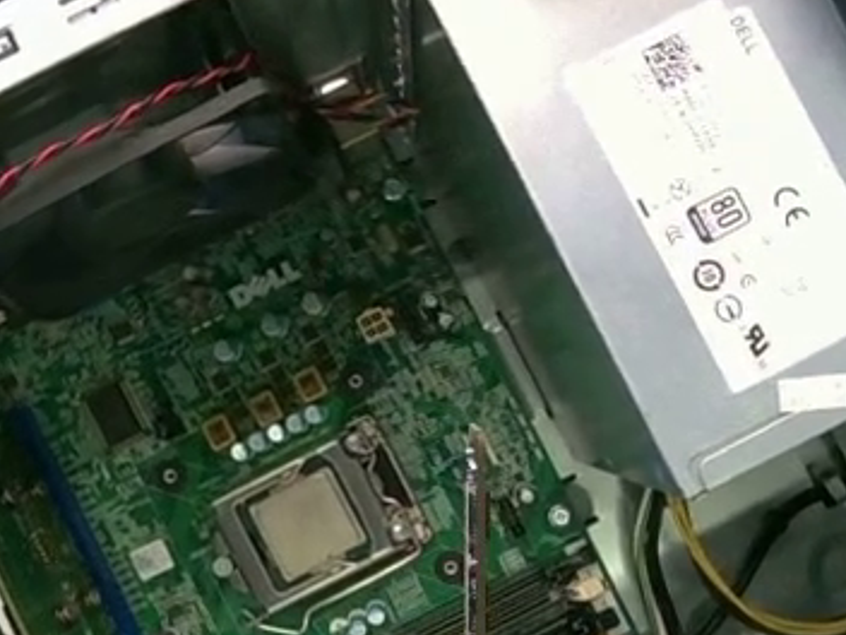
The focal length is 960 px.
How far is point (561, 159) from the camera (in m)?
0.20
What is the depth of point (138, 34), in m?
0.20
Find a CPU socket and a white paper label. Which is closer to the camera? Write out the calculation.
CPU socket: at (330, 518), depth: about 33.7 cm
White paper label: at (751, 217), depth: about 20.3 cm
Compare the depths: 20.3 < 33.7
Closer: white paper label
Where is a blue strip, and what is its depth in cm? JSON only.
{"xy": [25, 422], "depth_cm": 33.9}
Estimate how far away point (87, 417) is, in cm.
34.4
